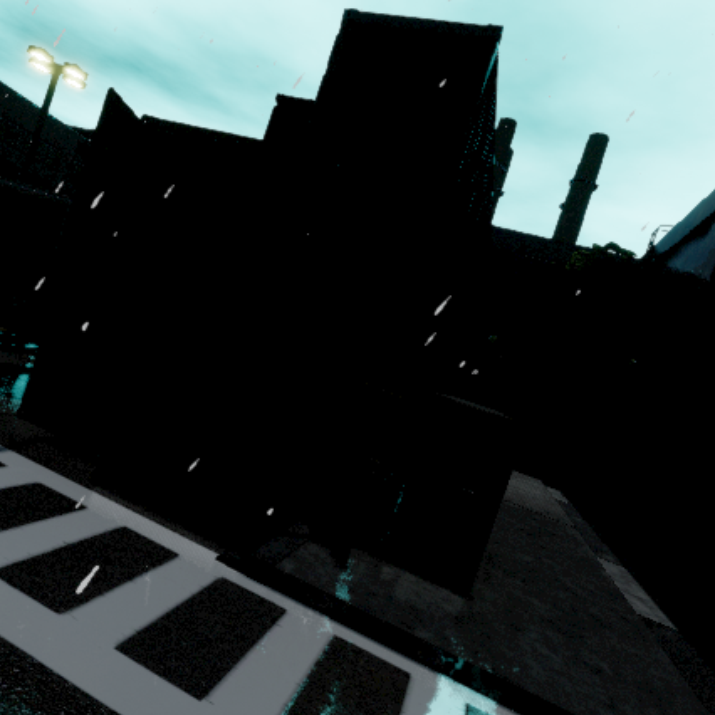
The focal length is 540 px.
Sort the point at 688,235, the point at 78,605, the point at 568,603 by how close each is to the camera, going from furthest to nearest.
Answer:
the point at 688,235 > the point at 568,603 > the point at 78,605

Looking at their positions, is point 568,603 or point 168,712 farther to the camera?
point 568,603

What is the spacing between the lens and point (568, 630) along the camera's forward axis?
24.9ft

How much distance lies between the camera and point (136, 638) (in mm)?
4382

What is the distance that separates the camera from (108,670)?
3.90 meters

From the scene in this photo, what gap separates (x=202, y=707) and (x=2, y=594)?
6.41 ft

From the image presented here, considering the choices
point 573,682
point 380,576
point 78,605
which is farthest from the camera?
point 380,576

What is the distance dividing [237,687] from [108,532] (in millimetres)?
2656

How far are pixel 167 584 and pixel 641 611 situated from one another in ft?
29.2

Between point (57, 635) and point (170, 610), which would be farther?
point (170, 610)

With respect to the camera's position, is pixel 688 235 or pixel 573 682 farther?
pixel 688 235

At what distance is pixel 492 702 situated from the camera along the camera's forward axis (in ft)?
18.1

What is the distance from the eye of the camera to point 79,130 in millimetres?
52502

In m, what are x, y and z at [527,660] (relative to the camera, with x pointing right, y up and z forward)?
(1.86, -3.38, 6.18)

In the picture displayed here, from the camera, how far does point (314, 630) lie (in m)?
5.60

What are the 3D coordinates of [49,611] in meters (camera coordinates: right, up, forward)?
(-2.60, -2.13, 4.29)

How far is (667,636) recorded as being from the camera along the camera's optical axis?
367 inches

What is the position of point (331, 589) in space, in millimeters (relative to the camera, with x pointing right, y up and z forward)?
(-328, -2644, 6099)

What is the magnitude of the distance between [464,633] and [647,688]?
7.56ft

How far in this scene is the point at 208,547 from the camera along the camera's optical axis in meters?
6.58

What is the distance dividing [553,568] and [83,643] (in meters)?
8.92

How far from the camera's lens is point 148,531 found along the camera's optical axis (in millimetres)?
6423

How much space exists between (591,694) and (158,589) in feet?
15.3
